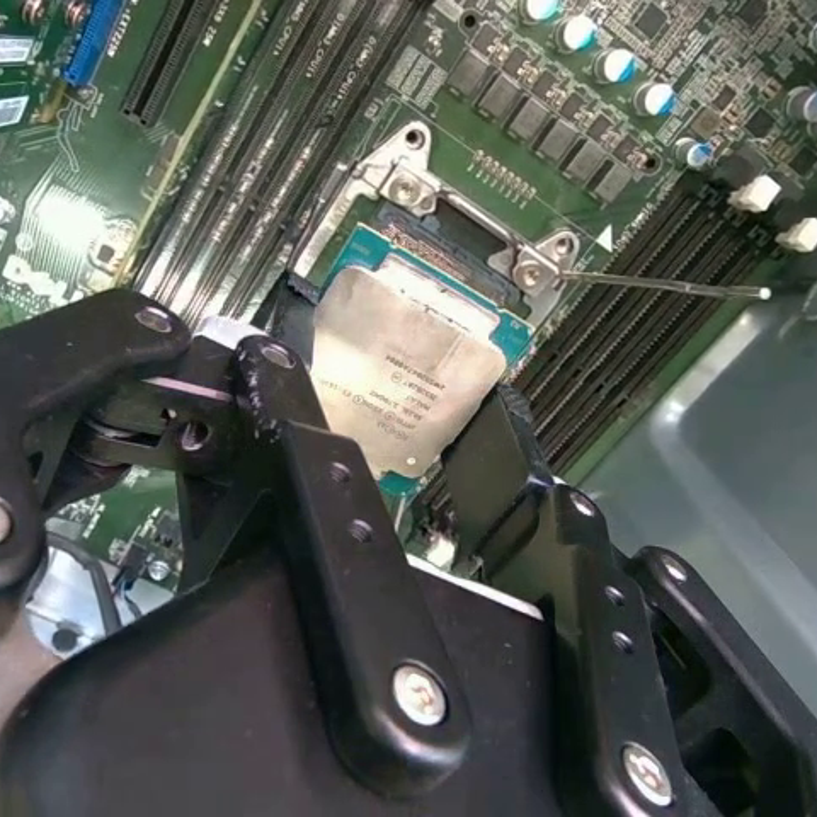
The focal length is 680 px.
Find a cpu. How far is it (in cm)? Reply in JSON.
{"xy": [422, 361], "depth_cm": 14.8}
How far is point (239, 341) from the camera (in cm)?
11.9
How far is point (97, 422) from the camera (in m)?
0.101
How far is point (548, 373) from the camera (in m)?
0.225
